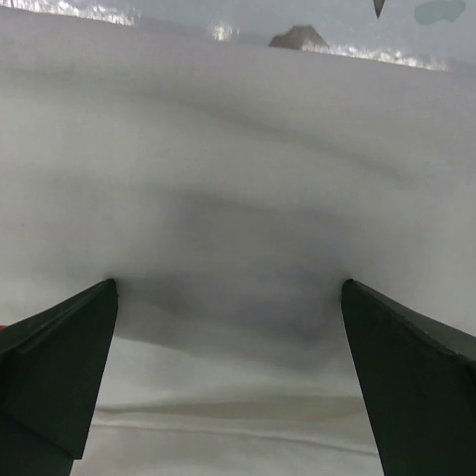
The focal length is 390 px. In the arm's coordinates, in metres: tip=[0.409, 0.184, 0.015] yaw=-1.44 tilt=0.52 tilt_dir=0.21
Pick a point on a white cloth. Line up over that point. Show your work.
White cloth: at (229, 178)
Where the gripper would land: (228, 289)
Error right in the picture ≈ 0.001 m
Error up in the picture ≈ 0.043 m
Picture right, in the arm's axes = (cos(yaw), sin(yaw)) = (cos(-1.44), sin(-1.44)) = (0.130, -0.991)
Picture up, in the arm's axes = (-sin(yaw), cos(yaw)) = (0.991, 0.130)
Move = error right · picture right + error up · picture up = 0.001 · (0.130, -0.991) + 0.043 · (0.991, 0.130) = (0.043, 0.005) m
Target = tip + move = (0.409, 0.184) + (0.043, 0.005) = (0.452, 0.189) m
Length of the move = √(0.043² + 0.005²) = 0.043 m
Lined up before the move (within 0.02 m)? 0.043 ≥ 0.02, so no
